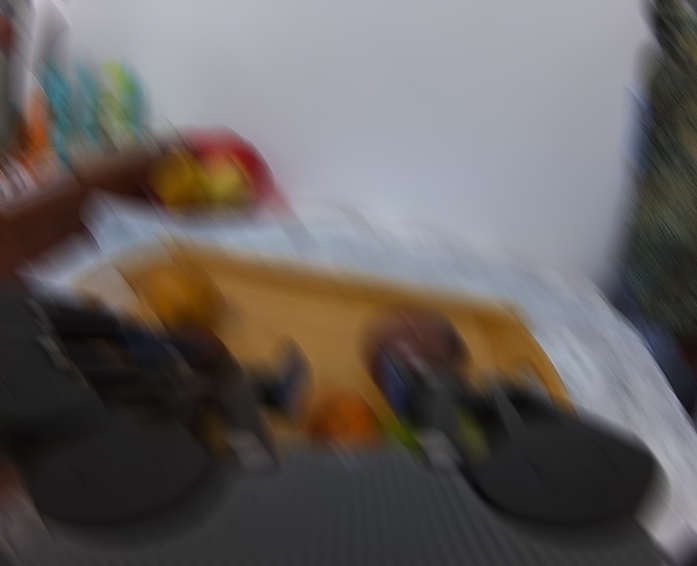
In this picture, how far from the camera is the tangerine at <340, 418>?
It's about 147 mm away.

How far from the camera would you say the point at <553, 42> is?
369 mm, roughly.

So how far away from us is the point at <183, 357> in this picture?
Around 143 mm.

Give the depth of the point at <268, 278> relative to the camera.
It's 306 mm away.

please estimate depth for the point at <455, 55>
Approximately 442 mm.

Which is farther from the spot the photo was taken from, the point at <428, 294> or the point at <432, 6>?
The point at <432, 6> is the farther one.

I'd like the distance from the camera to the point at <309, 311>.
I'd say 273 mm.

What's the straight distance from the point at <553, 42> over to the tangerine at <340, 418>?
Roughly 653 mm.

